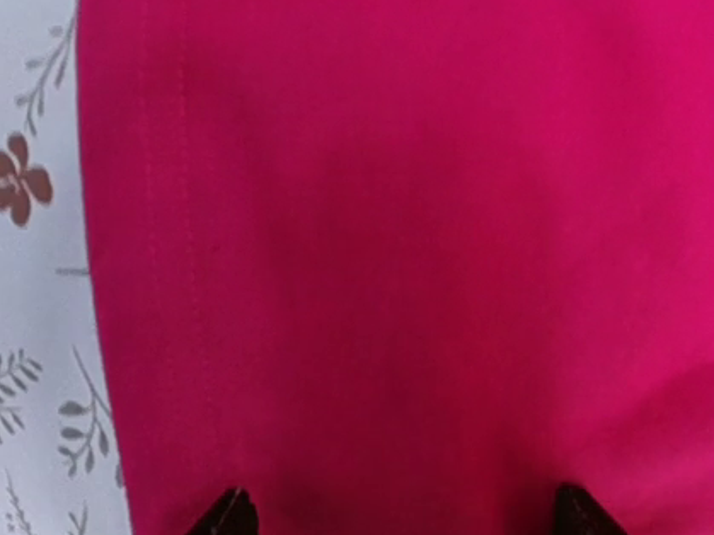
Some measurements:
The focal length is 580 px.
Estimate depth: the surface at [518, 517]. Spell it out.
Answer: ten centimetres
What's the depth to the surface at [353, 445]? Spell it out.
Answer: ten centimetres
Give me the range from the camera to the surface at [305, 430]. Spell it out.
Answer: ten centimetres
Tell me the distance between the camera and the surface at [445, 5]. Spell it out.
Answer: eight centimetres
